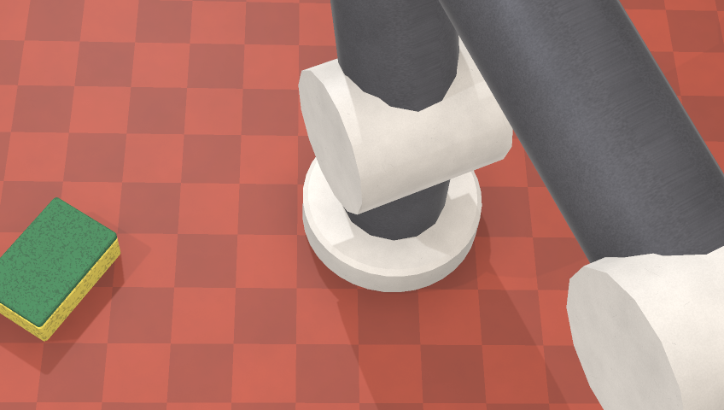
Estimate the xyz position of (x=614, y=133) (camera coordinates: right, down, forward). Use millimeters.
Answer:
(127, -36, 639)

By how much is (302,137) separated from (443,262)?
0.580 ft

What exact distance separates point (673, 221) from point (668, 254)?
17mm

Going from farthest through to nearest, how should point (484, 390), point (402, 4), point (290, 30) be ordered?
1. point (290, 30)
2. point (484, 390)
3. point (402, 4)

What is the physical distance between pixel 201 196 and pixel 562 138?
44.9 cm

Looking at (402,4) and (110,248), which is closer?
(402,4)

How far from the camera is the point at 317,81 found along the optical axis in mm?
865

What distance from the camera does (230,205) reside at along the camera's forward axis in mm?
1029

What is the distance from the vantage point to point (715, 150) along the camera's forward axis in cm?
108.1

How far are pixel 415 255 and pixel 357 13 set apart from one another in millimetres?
236

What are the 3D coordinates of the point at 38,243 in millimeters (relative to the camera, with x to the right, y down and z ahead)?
(-247, 30, 966)

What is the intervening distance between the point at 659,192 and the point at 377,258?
1.211 ft

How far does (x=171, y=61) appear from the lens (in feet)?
3.607

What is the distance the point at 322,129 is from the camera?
89.8cm

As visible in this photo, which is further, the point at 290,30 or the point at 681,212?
the point at 290,30

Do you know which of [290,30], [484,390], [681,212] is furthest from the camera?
[290,30]

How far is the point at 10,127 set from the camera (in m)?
1.056

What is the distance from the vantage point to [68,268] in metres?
0.957

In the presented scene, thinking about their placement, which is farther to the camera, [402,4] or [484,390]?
[484,390]

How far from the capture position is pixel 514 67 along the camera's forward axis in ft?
2.160

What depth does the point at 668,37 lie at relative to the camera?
3.744ft

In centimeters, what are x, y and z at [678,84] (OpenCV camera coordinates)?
(27.9, -10.7, 111.5)

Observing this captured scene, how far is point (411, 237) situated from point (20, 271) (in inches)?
11.73
